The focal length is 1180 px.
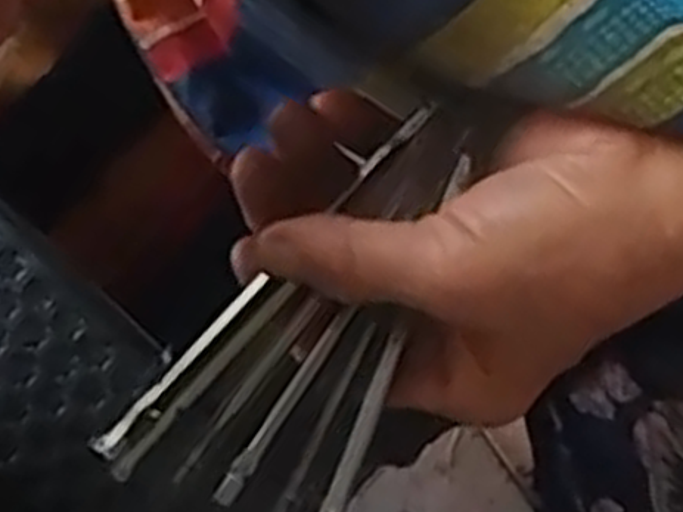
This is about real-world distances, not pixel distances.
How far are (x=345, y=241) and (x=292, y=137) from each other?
43mm

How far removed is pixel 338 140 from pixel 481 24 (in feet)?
0.21

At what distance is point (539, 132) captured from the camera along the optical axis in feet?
1.02

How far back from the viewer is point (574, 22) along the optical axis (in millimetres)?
269

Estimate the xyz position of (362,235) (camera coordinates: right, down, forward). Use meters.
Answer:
(0.005, -0.005, 0.300)

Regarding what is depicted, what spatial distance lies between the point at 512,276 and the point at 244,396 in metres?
0.08

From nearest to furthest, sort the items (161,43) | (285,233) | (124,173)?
(285,233) → (161,43) → (124,173)

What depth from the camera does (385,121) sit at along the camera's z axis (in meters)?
0.34

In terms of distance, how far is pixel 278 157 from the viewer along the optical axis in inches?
12.91

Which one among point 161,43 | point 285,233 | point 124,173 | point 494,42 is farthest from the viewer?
point 124,173

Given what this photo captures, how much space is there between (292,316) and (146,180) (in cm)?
19.1

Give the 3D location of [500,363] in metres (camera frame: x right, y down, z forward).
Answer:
(0.041, 0.027, 0.303)

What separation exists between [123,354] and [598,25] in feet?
0.52

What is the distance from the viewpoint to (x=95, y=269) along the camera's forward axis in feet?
1.69

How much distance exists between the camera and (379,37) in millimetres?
312

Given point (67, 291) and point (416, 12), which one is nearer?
point (416, 12)

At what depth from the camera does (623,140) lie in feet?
0.96

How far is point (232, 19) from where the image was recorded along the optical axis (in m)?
0.41

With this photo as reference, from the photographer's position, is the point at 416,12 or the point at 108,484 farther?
the point at 108,484

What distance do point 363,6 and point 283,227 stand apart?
0.202 feet

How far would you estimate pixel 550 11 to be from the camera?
26.9 cm

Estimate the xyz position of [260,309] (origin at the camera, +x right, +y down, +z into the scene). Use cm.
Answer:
(-2.2, 1.4, 32.2)
